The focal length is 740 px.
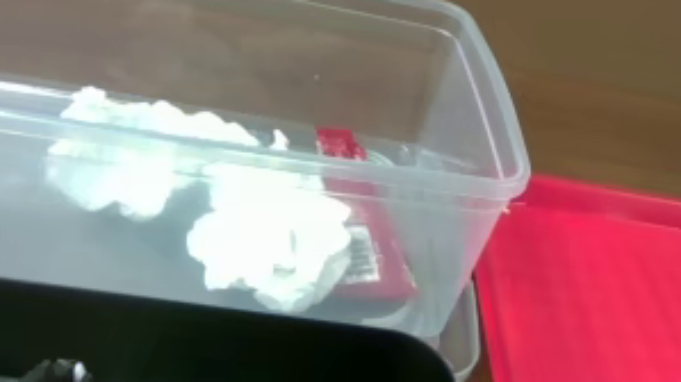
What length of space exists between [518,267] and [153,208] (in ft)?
0.679

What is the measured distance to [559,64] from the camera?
63.1cm

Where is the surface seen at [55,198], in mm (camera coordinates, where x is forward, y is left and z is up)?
(277, 97, -2)

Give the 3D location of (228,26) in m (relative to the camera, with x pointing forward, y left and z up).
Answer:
(0.425, 0.061, 0.093)

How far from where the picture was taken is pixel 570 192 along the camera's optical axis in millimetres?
454

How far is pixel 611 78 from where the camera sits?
64.0cm

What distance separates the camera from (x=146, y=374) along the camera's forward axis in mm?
298

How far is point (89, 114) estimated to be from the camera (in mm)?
378

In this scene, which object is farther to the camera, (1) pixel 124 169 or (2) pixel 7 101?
(2) pixel 7 101

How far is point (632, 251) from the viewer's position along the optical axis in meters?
0.433

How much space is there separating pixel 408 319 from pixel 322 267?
0.048 meters

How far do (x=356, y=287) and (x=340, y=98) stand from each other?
0.152 m

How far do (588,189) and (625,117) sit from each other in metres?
0.176

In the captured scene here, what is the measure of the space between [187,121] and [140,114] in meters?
0.027

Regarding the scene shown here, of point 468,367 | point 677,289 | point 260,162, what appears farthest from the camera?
point 677,289

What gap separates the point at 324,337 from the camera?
0.950 feet

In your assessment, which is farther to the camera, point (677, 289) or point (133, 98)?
point (133, 98)

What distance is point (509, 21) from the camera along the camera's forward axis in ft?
1.993

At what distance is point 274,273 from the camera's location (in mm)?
336

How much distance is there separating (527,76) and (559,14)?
5.9 cm

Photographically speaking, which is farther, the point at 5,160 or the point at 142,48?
the point at 142,48

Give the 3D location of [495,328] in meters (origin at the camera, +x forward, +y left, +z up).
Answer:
(0.354, -0.075, -0.066)

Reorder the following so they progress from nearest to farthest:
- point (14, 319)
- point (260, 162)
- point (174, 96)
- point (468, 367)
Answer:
1. point (260, 162)
2. point (14, 319)
3. point (468, 367)
4. point (174, 96)
